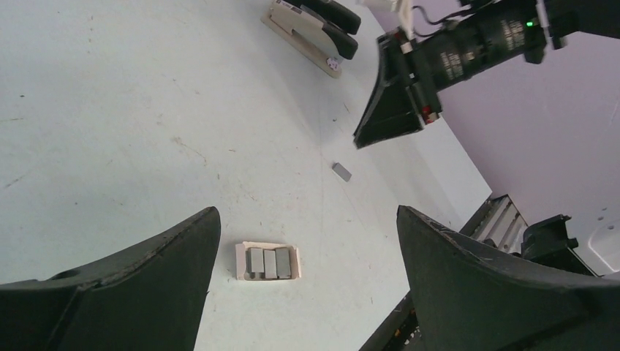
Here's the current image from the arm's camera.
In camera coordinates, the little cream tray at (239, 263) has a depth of 26.9cm.
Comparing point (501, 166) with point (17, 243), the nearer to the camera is point (17, 243).
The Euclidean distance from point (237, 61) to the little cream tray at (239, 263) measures 26.4cm.
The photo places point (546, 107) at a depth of 62.8cm.
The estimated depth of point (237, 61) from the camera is 40.5cm.
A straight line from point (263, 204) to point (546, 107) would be 62.8cm long.
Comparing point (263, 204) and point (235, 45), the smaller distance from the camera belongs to point (263, 204).
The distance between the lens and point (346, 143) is 45.8cm.
